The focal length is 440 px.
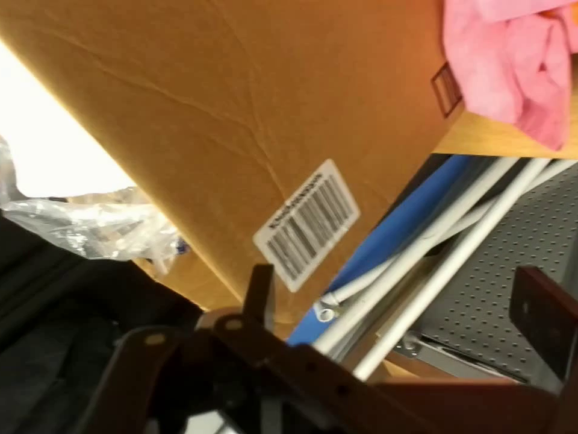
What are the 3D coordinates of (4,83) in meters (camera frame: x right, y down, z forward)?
(-0.200, -0.094, 0.322)

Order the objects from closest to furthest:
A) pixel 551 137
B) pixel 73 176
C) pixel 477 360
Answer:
pixel 551 137 < pixel 73 176 < pixel 477 360

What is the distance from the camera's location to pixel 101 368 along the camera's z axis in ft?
1.84

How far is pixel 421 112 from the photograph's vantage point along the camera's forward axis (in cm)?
34.1

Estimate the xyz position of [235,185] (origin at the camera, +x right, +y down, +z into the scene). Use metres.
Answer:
(-0.030, -0.018, 0.252)

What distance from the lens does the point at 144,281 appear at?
61.6 centimetres

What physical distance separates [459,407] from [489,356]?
0.91 metres

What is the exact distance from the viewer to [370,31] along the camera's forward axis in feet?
0.98

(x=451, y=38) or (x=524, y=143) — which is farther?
(x=524, y=143)

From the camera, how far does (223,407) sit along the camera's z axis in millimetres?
115

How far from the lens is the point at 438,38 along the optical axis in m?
0.34

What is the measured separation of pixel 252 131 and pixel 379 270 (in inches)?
32.83

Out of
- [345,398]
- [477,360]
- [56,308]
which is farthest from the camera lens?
[477,360]

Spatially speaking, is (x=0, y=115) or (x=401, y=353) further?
(x=401, y=353)

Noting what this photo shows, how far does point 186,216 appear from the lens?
238mm

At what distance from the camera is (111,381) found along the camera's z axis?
0.311 feet

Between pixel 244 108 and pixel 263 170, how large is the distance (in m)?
0.04

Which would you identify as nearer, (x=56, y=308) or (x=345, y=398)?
(x=345, y=398)

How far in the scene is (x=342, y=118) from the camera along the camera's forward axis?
29.3cm

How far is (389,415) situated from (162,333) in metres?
0.06

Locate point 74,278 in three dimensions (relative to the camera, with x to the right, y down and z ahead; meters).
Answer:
(-0.253, 0.073, 0.537)

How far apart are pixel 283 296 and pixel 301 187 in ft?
0.23

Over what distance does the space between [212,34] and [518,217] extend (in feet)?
3.43
